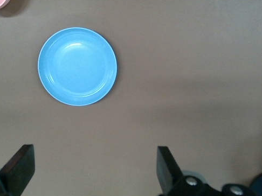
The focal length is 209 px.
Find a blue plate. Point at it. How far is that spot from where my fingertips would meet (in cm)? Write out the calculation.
Where the fingertips would meet: pixel (97, 151), depth ~ 16.4 cm
Blue plate: pixel (77, 66), depth ~ 53.8 cm
Forward = object depth - fingertip depth = 53.8 - 16.4 = 37.4 cm
Right of the fingertips ~ -7.5 cm
Down from the fingertips ~ -8.2 cm
Total distance = sqrt(forward**2 + right**2 + down**2) = sqrt(37.4**2 + (-7.5)**2 + (-8.2)**2) = 39.0 cm
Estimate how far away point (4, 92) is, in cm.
56.0
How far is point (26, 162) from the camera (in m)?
0.136
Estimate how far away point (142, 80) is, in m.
0.546
